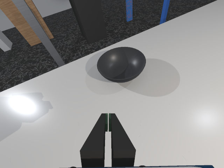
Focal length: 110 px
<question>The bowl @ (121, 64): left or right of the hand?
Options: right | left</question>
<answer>right</answer>
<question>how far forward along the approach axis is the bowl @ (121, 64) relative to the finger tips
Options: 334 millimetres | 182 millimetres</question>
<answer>334 millimetres</answer>
